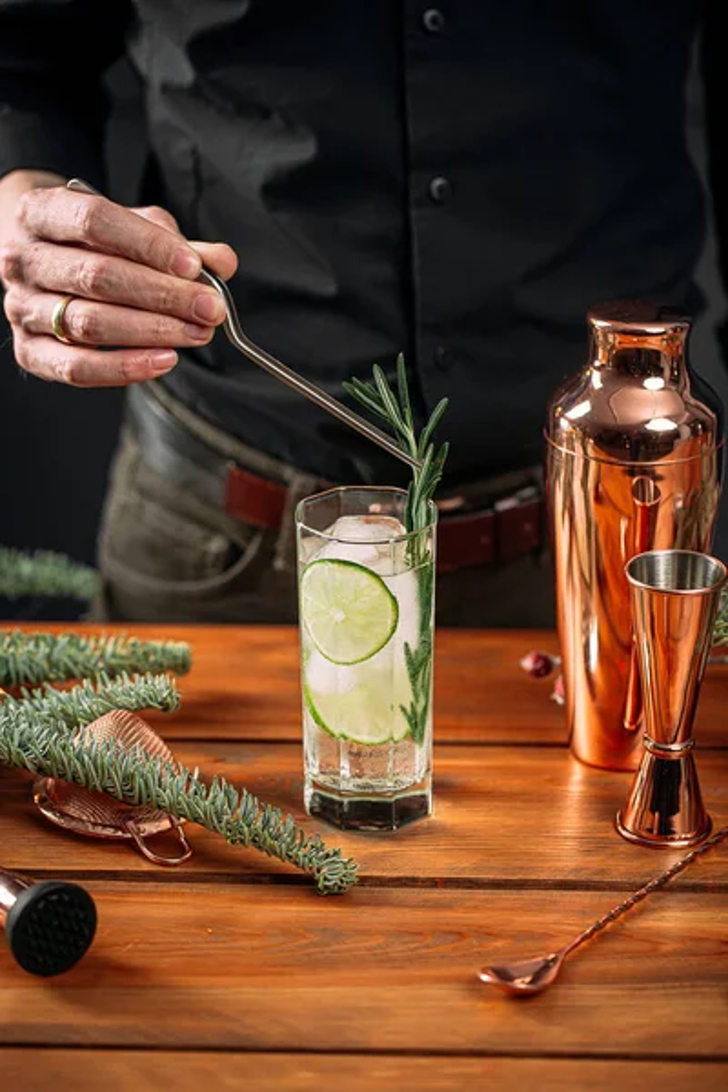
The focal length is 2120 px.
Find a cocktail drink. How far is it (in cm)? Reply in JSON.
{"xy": [366, 656], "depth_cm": 94.3}
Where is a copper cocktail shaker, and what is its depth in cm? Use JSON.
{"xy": [623, 505], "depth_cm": 98.5}
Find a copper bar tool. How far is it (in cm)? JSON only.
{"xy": [275, 364], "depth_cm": 99.1}
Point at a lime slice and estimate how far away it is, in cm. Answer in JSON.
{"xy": [357, 699], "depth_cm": 95.3}
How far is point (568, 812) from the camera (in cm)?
98.6
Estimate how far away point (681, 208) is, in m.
1.285
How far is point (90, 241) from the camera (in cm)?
104.1
